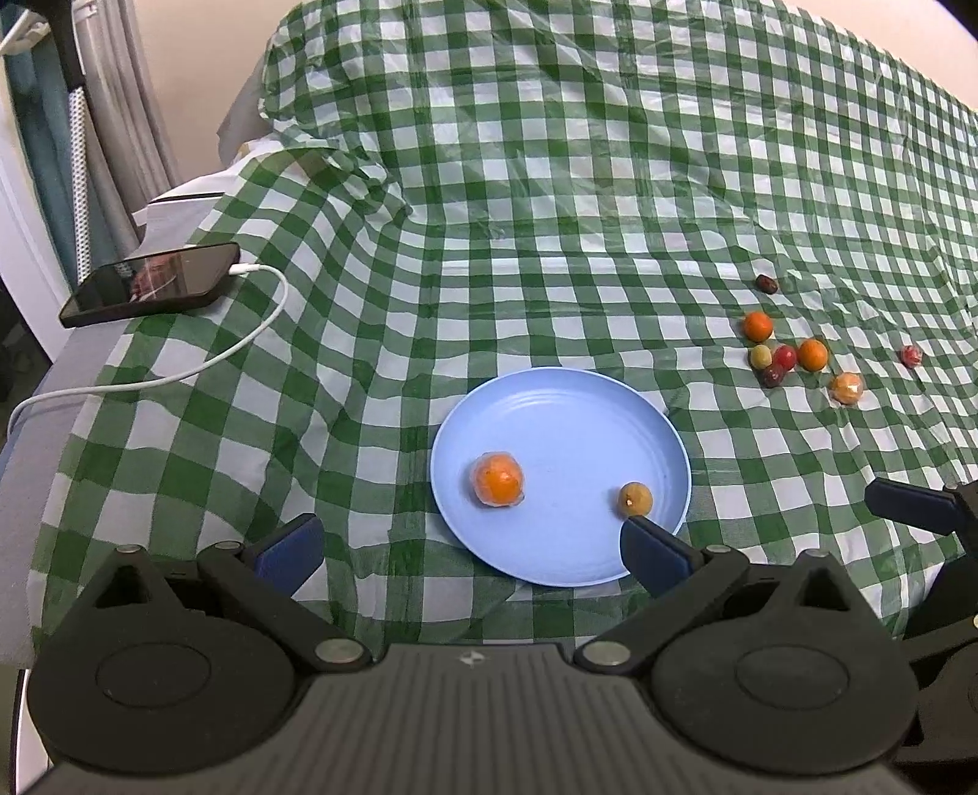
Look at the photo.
Measuring in pixels up from the bottom edge of the photo, is the black phone at a lesser height than the smaller yellow-brown fruit @ 636,499?
no

Which horizontal direction in the image must a gripper holding the black phone go to deliver it to the smaller yellow-brown fruit @ 636,499, right or left?
right

Is it true that the black phone is anywhere but the left half of the image?
no

Is it false that the smaller yellow-brown fruit @ 636,499 sits right of the photo's centre?
no

A graduated filter darkens the photo progressively toward its bottom edge. Which of the smaller yellow-brown fruit @ 636,499 or the black phone gets darkened more?
the smaller yellow-brown fruit

